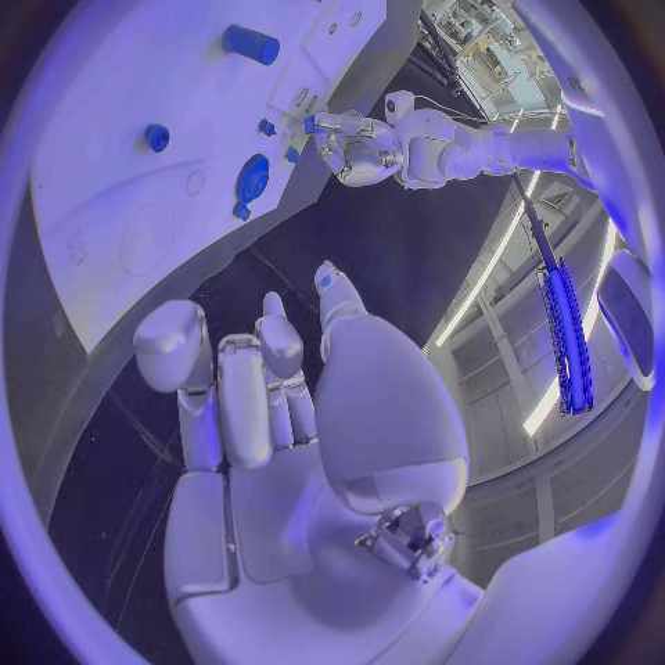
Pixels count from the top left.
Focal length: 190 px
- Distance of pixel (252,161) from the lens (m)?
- The depth is 0.191 meters.
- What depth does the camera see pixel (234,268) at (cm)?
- That's 80.1 centimeters.
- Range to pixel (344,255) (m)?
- Around 1.051 meters.
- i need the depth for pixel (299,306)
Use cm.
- I'd say 100.0 centimeters.
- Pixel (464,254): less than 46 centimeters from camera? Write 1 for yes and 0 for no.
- 0
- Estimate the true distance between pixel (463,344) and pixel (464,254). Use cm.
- Just about 211.4 centimeters.
